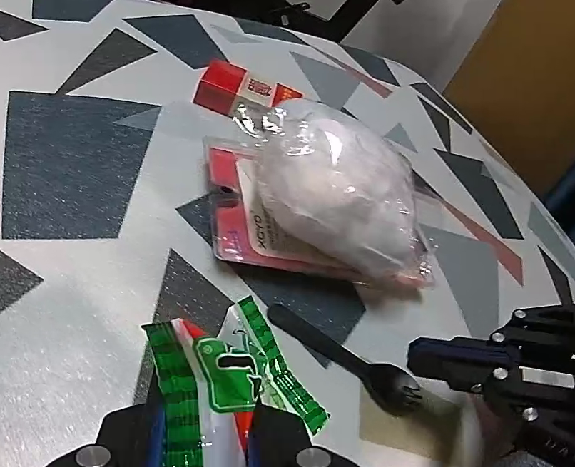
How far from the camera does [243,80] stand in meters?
0.37

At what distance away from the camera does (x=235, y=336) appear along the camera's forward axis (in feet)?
0.48

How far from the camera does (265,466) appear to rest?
7.6 cm

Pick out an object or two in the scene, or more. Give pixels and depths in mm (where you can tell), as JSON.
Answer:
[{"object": "flat red blister pack", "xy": [240, 223], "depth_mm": 255}, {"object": "clear plastic bag", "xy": [336, 187]}, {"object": "small red box", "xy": [243, 88], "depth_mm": 356}]

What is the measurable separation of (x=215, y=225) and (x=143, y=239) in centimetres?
4.2

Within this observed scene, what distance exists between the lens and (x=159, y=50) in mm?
396

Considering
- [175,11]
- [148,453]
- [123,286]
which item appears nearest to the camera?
[148,453]

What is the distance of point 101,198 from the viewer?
0.24m

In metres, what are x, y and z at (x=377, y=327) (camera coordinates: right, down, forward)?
(0.058, 0.058, 0.268)

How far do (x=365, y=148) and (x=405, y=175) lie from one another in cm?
3.8

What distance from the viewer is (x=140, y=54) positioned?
37.6cm

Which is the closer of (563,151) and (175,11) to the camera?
(175,11)

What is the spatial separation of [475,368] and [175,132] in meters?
0.25

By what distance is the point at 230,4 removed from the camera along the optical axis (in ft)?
3.56

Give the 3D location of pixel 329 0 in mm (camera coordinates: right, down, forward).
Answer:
(162, -733, 1249)

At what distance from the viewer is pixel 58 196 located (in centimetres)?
22.4

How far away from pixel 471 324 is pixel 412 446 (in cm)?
12.9

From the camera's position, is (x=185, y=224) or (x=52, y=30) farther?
(x=52, y=30)
